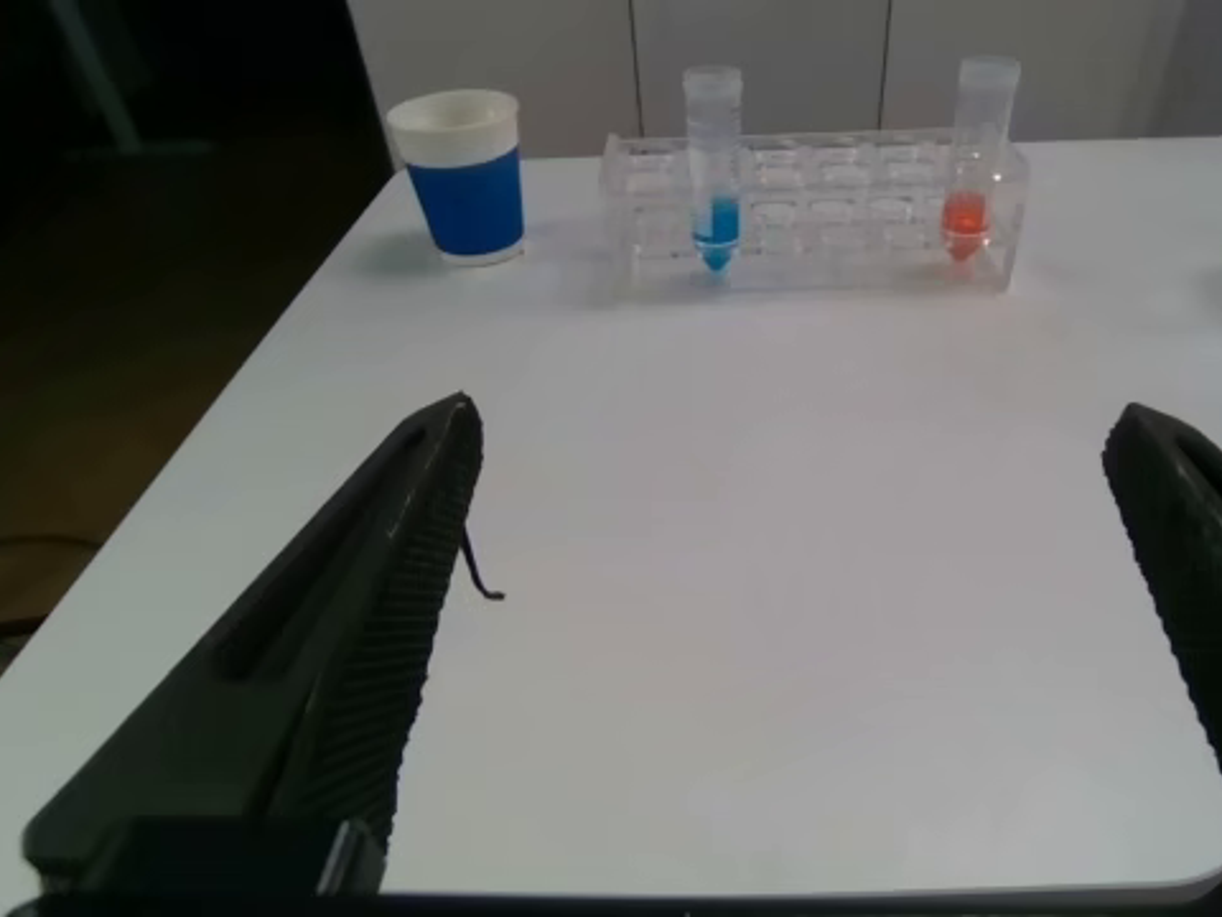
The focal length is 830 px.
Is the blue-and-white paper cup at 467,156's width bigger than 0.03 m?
Yes

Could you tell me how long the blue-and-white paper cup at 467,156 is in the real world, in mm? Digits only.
106

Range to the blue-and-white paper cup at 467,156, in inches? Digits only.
19

